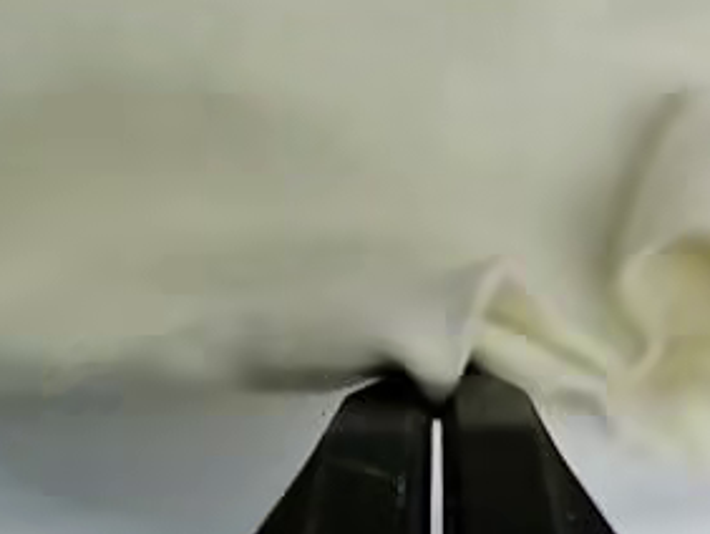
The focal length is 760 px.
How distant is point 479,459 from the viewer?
6.9cm

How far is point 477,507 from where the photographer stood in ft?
0.21

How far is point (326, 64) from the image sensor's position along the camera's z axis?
136 mm

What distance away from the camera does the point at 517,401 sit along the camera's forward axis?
0.08 meters

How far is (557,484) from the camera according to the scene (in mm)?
66

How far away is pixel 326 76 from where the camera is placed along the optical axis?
5.30 inches

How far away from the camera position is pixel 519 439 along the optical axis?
0.235 feet
